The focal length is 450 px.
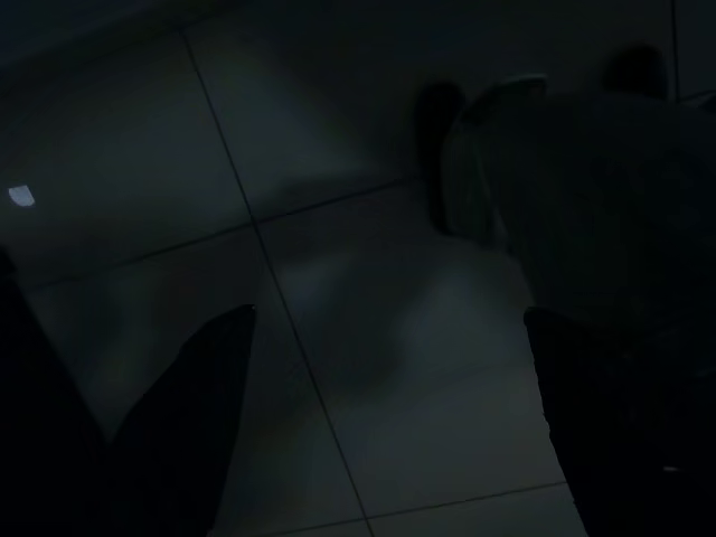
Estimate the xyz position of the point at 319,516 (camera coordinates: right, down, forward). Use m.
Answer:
(-0.066, 0.409, 0.733)

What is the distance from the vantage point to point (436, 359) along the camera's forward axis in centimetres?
62.2

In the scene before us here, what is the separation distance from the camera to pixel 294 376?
646 millimetres

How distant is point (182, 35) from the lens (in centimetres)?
49.5

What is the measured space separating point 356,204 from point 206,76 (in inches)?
8.99

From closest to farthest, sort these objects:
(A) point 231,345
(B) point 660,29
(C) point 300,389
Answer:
(A) point 231,345 → (B) point 660,29 → (C) point 300,389

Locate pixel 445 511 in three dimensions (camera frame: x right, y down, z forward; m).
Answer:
(0.139, 0.390, 0.712)

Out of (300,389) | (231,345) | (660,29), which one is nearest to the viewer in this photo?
(231,345)

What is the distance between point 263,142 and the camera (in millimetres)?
545

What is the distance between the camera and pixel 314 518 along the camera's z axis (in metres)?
0.734

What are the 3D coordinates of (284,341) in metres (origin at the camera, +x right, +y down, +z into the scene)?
(-0.105, 0.103, 0.630)

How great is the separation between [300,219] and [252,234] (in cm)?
7.3

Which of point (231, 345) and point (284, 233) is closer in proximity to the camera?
point (231, 345)

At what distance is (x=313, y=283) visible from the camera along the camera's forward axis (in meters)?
0.591

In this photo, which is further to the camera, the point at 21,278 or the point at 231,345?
the point at 21,278

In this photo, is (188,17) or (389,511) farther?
(389,511)

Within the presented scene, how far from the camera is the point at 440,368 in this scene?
627mm

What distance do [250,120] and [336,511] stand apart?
61.6cm

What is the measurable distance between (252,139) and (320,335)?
270 mm

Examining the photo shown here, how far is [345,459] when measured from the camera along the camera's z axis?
68.8 cm

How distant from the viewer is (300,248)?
0.575 metres

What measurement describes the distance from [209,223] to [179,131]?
0.118 meters

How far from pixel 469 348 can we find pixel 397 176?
0.831ft
